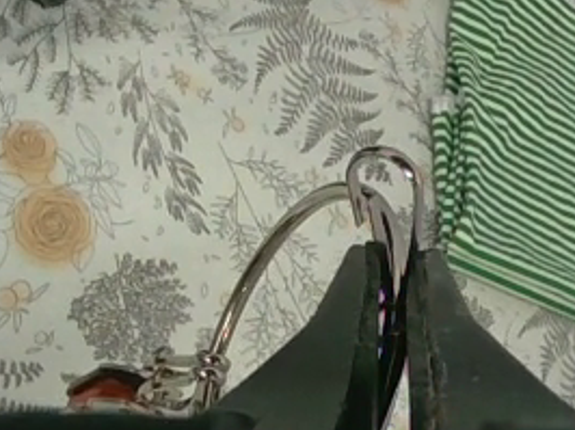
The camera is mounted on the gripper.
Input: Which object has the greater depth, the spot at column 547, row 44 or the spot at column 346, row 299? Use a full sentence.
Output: Between the spot at column 547, row 44 and the spot at column 346, row 299, the greater distance from the camera belongs to the spot at column 547, row 44.
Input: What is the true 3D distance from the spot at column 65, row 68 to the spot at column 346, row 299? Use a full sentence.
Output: The distance of the spot at column 65, row 68 from the spot at column 346, row 299 is about 0.386 m.
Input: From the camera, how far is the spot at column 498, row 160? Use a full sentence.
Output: The spot at column 498, row 160 appears at a camera distance of 0.598 m.
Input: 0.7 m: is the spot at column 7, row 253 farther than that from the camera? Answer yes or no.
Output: No
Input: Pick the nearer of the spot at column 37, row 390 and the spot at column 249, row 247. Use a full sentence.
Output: Between the spot at column 249, row 247 and the spot at column 37, row 390, the nearer to the camera turns out to be the spot at column 37, row 390.
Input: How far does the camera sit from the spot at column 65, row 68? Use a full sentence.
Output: From the lens, the spot at column 65, row 68 is about 0.469 m away.
